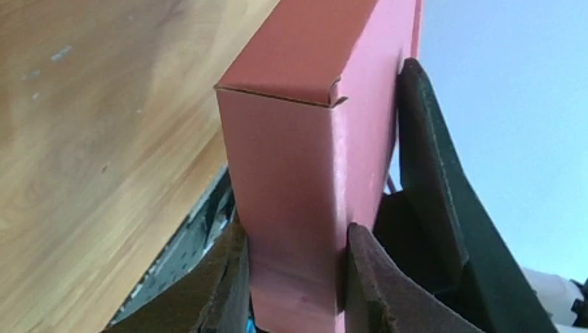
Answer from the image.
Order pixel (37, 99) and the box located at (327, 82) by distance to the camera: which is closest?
Of pixel (37, 99) and the box located at (327, 82), the camera is closer to the box located at (327, 82).

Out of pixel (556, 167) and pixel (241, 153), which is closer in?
Of pixel (556, 167) and pixel (241, 153), the lower depth value goes to pixel (241, 153).

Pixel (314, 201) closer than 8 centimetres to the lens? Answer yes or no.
no

